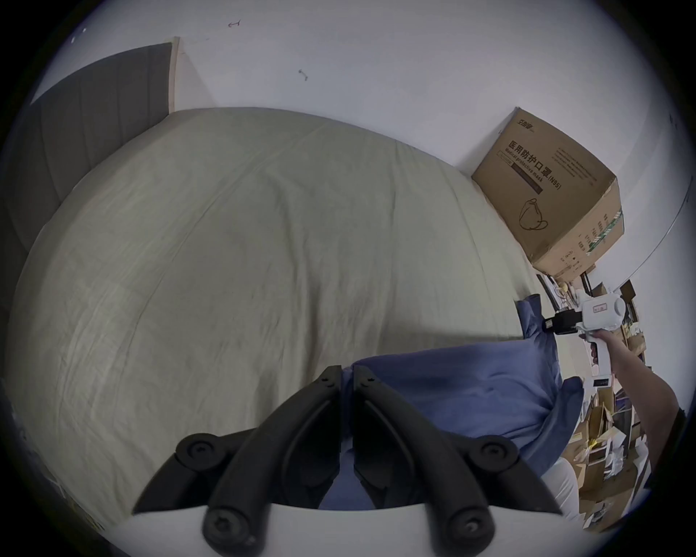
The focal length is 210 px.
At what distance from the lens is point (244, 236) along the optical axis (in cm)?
23.4

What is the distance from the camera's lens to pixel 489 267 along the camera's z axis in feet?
1.282

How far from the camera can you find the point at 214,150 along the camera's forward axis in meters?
0.326

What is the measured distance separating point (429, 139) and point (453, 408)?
99.5cm

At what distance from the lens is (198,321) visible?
0.539ft

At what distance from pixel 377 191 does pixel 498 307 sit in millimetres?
332

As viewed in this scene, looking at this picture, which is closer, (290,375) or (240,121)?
(290,375)

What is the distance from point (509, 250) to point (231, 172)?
74.1 centimetres

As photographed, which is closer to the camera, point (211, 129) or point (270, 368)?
point (270, 368)

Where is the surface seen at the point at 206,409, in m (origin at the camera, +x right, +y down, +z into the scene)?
(-0.123, 0.113, 0.126)

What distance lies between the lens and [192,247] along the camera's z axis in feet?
0.659

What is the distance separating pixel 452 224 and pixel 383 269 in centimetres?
27.5

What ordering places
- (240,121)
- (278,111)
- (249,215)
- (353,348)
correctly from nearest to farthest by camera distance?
(353,348) < (249,215) < (240,121) < (278,111)

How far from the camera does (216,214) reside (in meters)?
0.238

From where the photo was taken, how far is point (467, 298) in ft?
0.993

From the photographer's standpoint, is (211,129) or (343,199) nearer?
(343,199)

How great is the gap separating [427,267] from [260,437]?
0.309 m

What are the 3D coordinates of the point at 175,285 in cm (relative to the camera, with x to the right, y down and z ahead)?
(-18.7, 0.7, 17.2)

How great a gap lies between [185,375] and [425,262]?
1.123 ft

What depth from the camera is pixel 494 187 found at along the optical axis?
28.94 inches

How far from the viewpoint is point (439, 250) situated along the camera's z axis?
13.67 inches

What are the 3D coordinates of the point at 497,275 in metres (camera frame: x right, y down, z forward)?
(0.335, -0.009, 0.386)

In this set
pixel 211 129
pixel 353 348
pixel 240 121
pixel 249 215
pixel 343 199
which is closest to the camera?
pixel 353 348
